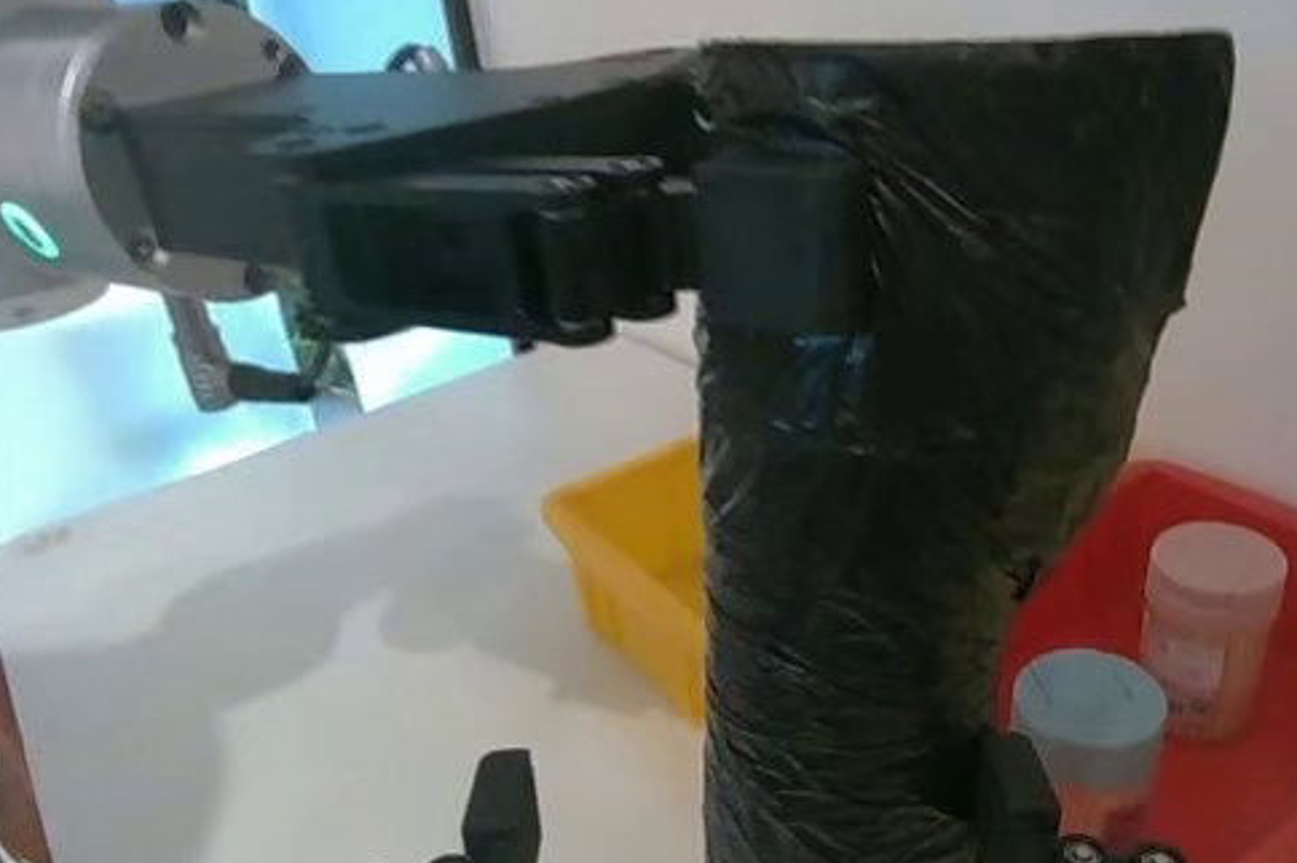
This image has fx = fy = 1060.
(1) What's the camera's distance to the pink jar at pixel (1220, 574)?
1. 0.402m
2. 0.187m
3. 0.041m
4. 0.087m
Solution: 1. 0.402m
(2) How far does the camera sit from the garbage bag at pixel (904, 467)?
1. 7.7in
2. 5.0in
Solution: 2. 5.0in
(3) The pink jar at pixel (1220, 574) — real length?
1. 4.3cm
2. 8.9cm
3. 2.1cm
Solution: 2. 8.9cm
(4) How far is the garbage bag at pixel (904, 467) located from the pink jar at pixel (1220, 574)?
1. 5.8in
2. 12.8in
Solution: 2. 12.8in
